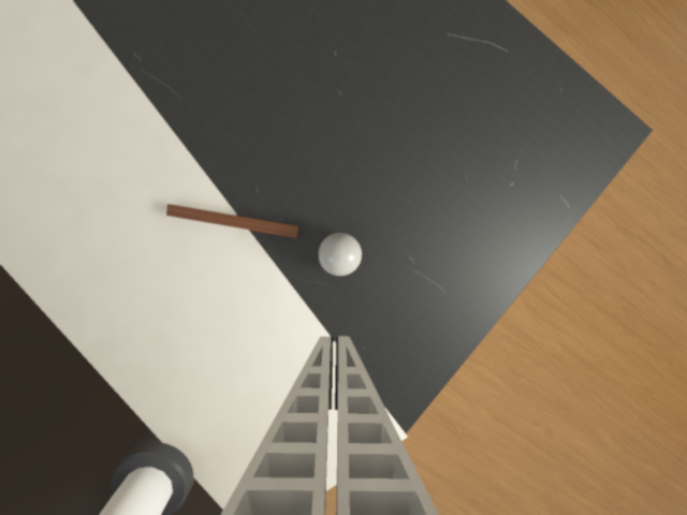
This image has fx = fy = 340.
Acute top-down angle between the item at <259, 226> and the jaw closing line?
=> 9°
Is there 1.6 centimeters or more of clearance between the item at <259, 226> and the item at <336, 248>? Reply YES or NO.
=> YES
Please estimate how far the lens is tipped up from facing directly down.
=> 9°
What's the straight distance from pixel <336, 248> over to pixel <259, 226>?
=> 9.3 centimeters
